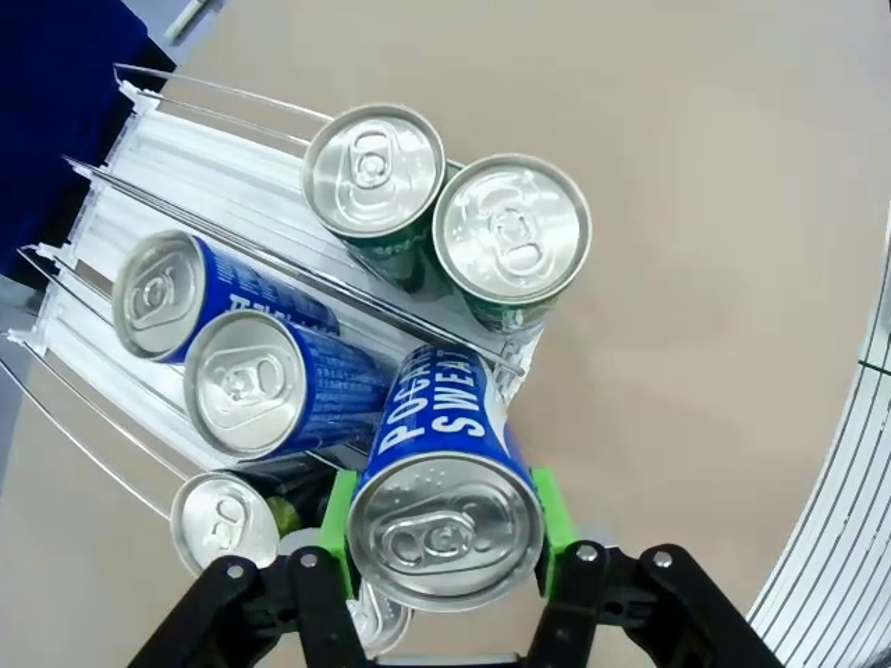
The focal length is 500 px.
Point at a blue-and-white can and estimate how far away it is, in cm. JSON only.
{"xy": [273, 388], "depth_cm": 16.1}
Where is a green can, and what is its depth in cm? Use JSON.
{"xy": [376, 163], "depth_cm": 16.8}
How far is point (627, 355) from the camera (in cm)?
29.2
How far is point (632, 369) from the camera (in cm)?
29.1
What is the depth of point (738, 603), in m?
0.267
